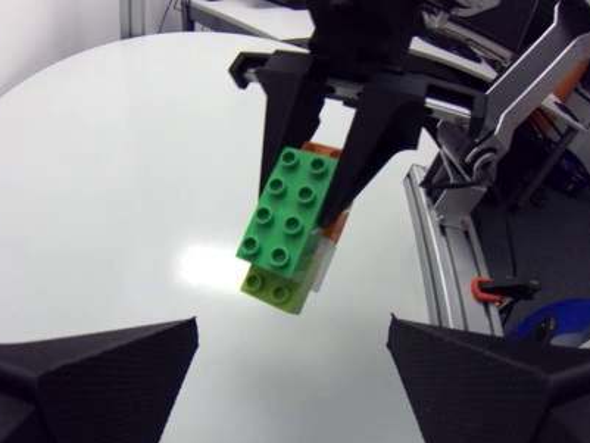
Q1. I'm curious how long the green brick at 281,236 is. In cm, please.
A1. 6.1 cm.

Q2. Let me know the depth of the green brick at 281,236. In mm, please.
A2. 157 mm.

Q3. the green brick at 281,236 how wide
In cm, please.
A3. 3.1 cm.

